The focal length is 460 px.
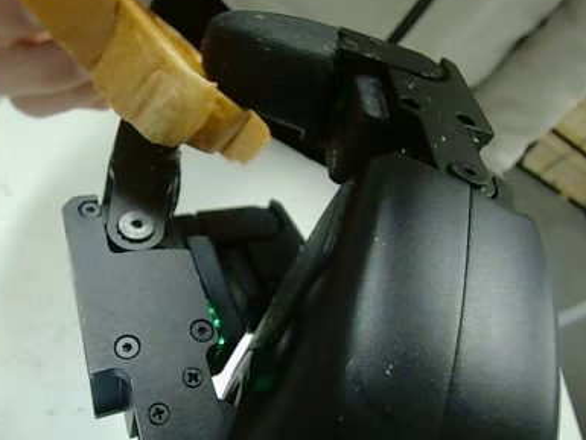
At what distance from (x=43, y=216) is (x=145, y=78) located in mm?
236

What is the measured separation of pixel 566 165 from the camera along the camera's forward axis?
3.596m

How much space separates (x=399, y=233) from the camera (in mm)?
71

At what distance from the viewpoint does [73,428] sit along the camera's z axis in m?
0.223

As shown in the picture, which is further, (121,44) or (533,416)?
(121,44)

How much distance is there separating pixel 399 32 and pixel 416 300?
1.334 ft

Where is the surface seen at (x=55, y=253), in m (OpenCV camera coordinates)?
(-0.152, 0.021, 0.276)

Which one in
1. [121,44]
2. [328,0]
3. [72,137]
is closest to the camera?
[121,44]

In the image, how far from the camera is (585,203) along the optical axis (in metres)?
3.724

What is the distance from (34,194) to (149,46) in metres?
0.246

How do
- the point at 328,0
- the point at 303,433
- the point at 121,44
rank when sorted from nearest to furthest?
the point at 303,433 → the point at 121,44 → the point at 328,0

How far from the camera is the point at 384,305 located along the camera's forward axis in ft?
0.207

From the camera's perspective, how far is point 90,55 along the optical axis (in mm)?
93

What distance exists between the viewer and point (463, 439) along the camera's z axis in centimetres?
5.7

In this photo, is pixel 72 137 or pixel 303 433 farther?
pixel 72 137

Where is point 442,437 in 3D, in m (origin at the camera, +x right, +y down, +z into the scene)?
(0.018, 0.026, 0.056)

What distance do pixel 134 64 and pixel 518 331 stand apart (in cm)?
8.3

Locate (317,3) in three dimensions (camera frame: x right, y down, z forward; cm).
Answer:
(2.0, -19.3, 43.6)

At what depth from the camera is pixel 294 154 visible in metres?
0.515

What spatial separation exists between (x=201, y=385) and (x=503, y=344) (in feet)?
0.144

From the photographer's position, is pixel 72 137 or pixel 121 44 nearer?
pixel 121 44

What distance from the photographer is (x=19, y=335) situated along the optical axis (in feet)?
0.766

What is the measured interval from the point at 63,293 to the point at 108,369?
22.8cm
